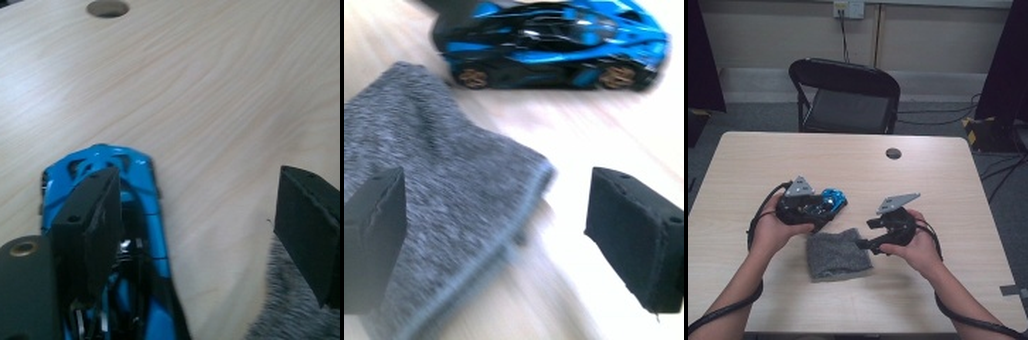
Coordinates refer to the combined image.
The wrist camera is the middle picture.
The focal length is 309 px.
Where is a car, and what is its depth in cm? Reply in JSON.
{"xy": [554, 36], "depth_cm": 18.7}
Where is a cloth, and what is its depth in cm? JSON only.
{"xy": [433, 163], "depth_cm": 18.2}
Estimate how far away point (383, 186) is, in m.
0.089
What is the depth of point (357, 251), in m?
0.068
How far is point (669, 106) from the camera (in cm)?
18.2
